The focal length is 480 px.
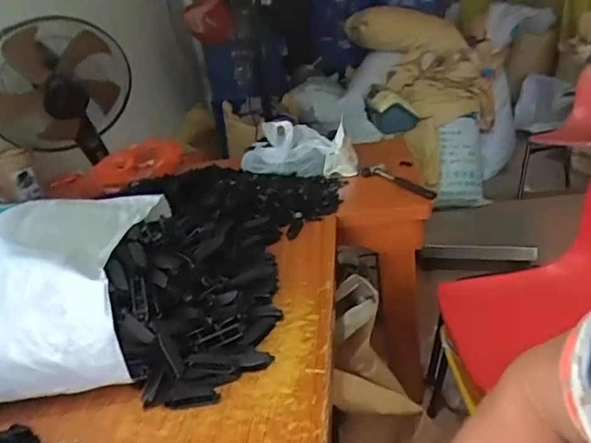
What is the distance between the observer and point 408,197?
3.407 feet

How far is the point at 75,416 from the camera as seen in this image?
0.595 metres

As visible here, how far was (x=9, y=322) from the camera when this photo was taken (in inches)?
22.13

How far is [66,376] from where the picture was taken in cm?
57.7

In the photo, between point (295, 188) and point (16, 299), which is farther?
point (295, 188)

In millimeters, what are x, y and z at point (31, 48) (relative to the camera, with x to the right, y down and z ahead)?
(-719, -470, 1300)

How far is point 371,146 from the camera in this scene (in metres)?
1.488

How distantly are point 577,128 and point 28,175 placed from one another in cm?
206.8

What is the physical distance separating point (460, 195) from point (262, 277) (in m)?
1.621

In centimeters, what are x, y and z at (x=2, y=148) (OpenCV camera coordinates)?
(-83.6, -20.7, 136.2)

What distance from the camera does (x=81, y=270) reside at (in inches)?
23.66

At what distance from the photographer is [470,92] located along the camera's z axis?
244.4cm

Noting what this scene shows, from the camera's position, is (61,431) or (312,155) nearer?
(61,431)

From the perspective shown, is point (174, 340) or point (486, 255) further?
point (486, 255)

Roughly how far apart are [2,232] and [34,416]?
245 millimetres

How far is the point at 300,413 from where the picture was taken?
55.3cm

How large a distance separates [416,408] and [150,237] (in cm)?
53.9

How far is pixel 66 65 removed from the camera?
1.384 meters

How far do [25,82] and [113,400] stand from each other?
1116mm

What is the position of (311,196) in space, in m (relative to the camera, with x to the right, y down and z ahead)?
(0.037, -0.058, 1.095)

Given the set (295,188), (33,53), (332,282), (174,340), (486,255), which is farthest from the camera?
(486,255)

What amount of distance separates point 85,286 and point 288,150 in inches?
28.86

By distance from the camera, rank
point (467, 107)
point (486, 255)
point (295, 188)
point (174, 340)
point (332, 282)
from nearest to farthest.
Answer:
1. point (174, 340)
2. point (332, 282)
3. point (295, 188)
4. point (486, 255)
5. point (467, 107)
